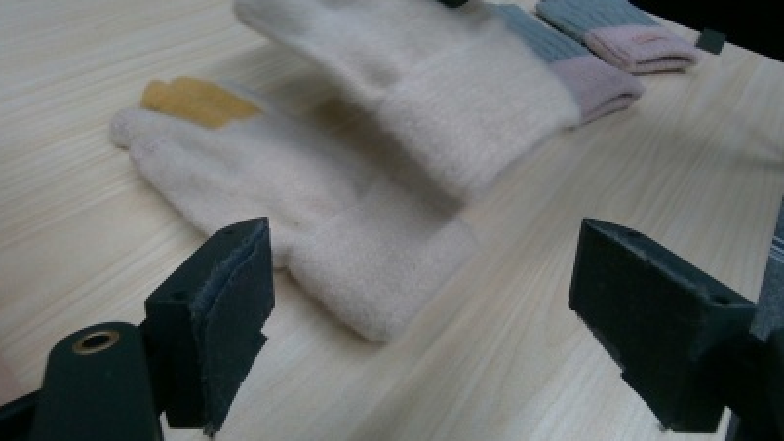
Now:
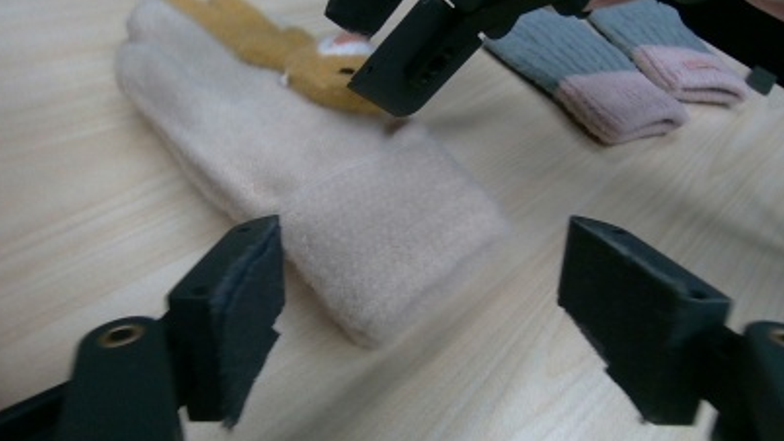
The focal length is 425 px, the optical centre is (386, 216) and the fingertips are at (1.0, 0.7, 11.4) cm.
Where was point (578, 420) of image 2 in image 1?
[582, 382]
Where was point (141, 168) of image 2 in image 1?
[150, 224]
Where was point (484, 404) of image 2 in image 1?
[493, 382]
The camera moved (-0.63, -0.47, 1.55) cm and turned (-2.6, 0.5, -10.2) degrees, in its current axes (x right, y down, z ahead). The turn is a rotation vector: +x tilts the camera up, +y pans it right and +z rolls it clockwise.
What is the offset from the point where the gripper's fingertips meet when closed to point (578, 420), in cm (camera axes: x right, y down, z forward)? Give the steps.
Same point in image 1: (582, 382)
Lens distortion: small
Without the rotation = (582, 382) rotated by (2.6, -0.5, 10.2) degrees = (544, 390)
Parallax in x = 544 - 578 = -34 px
Pixels from centre = 544 - 386 = 158 px
Depth = (focal length × move right - pixels from centre × move ahead) / parallax = (425 × (-0.63) - 158 × 1.55) / (-34) = (-267.75 - 244.9) / (-34) = -512.65 / (-34) = 15.1 cm
Right of the camera = (x - centre x) × depth / focal length = (578 - 386) × 15.1 / 425 = 6.8 cm
Down from the camera = (y - centre y) × depth / focal length = (420 - 216) × 15.1 / 425 = 7.2 cm
From the fingertips = (right, down, depth) - fingertips = (6.8, 7.2, 15.1) - (1.0, 0.7, 11.4) = (5.8, 6.5, 3.7) cm
Would the fingertips close on that exact spot? no
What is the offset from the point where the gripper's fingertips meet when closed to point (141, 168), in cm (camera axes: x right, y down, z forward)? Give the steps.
Same point in image 1: (150, 224)
Lens distortion: small
Without the rotation = (150, 224) rotated by (2.6, -0.5, 10.2) degrees = (149, 162)
Parallax in x = 149 - 141 = 8 px, too small to triangulate
Estimated depth ≈ 17.5 cm
Right of the camera = (x - centre x) × depth / focal length = (141 - 386) × 17.5 / 425 = -10.1 cm
Down from the camera = (y - centre y) × depth / focal length = (168 - 216) × 17.5 / 425 = -2.0 cm
From the fingertips = (right, down, depth) - fingertips = (-10.1, -2.0, 17.5) - (1.0, 0.7, 11.4) = (-11.1, -2.7, 6.1) cm
Would the fingertips close on that exact spot? no
